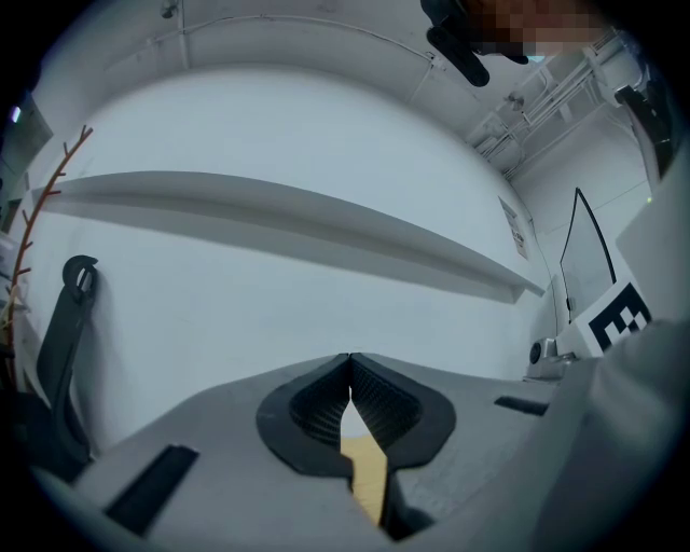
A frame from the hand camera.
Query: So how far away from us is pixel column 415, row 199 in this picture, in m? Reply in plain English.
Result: In camera coordinates, pixel column 415, row 199 has a depth of 0.603 m.
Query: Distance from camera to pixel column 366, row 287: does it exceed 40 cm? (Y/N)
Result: Y.
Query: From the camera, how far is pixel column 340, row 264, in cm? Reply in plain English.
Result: Looking through the camera, pixel column 340, row 264 is about 60.8 cm away.
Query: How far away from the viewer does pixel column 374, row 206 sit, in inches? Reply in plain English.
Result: From the lens, pixel column 374, row 206 is about 20.4 in away.
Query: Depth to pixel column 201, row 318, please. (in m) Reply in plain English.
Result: Looking through the camera, pixel column 201, row 318 is about 0.412 m away.
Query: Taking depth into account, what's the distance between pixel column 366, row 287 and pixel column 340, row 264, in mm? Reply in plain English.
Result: Straight-line distance, pixel column 366, row 287 to pixel column 340, row 264: 131 mm.
